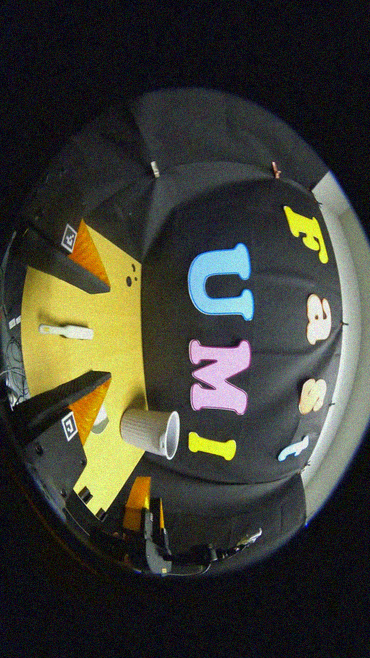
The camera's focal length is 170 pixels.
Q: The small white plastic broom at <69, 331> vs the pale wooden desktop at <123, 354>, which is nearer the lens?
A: The small white plastic broom
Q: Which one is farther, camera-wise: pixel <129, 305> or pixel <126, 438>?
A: Pixel <129, 305>
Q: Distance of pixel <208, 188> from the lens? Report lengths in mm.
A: 581 millimeters
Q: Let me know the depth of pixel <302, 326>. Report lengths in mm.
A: 521 millimeters
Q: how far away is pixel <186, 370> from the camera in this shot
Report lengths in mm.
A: 755 millimeters
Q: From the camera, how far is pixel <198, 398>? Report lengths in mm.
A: 738 millimeters
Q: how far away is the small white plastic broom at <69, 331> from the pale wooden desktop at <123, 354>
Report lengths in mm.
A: 375 millimeters
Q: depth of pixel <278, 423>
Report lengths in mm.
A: 570 millimeters
